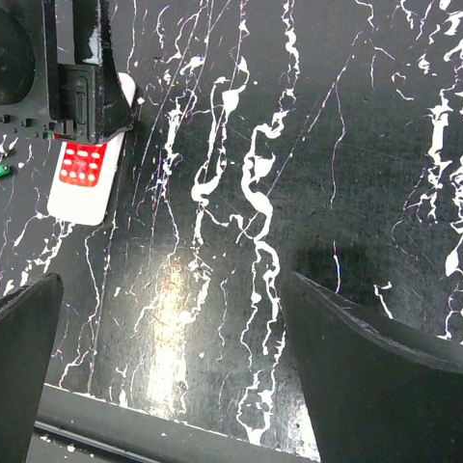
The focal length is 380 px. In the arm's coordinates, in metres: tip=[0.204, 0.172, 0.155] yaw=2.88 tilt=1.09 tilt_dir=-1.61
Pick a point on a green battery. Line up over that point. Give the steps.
Green battery: pixel (0, 171)
Going straight down, the gripper lands at: (249, 291)
Offset right in the picture ≈ -0.233 m
Offset up in the picture ≈ 0.120 m
Picture right, in the arm's axes = (cos(yaw), sin(yaw)) = (cos(2.88), sin(2.88)) = (-0.966, 0.259)
Picture up, in the arm's axes = (-sin(yaw), cos(yaw)) = (-0.259, -0.966)
Move = offset right * picture right + offset up * picture up = -0.233 * (-0.966, 0.259) + 0.120 * (-0.259, -0.966) = (0.194, -0.176) m
New position = tip + move = (0.204, 0.172) + (0.194, -0.176) = (0.398, -0.004) m
Length of the move = sqrt(0.194^2 + (-0.176)^2) = 0.262 m
Lined up before the move (within 0.02 m)? 0.262 >= 0.02, so no
